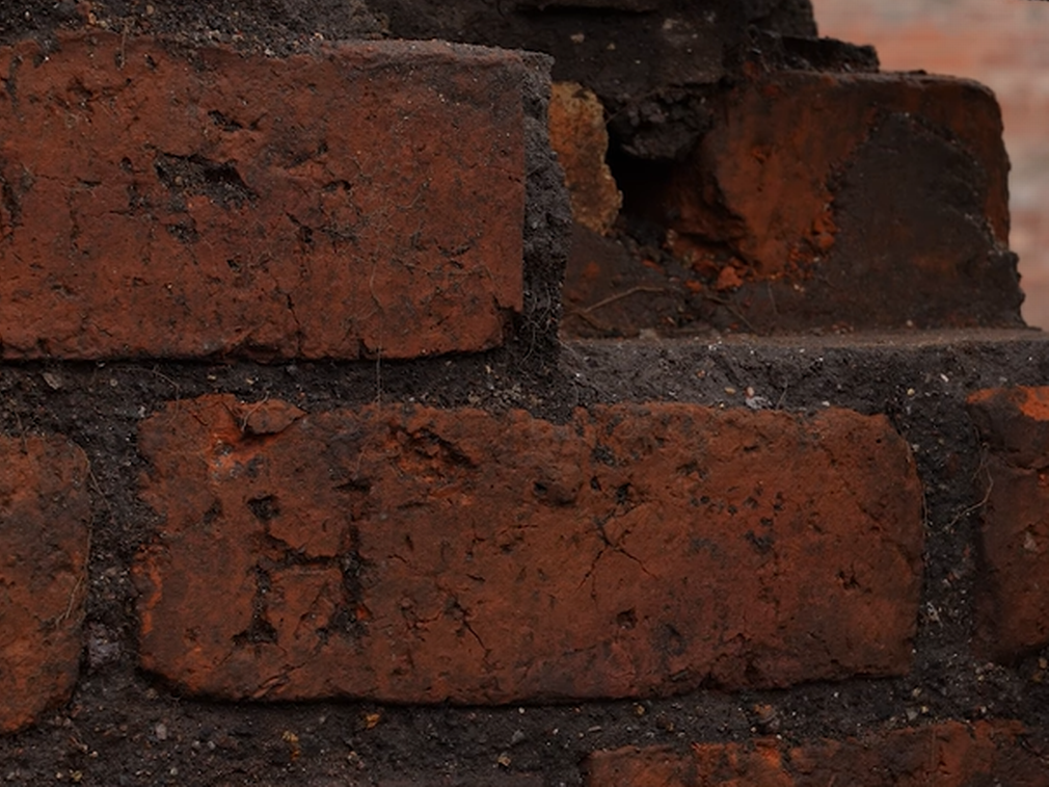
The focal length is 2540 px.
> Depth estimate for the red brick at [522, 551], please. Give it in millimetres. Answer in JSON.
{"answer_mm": 726}
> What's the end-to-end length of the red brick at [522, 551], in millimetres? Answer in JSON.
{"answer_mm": 222}
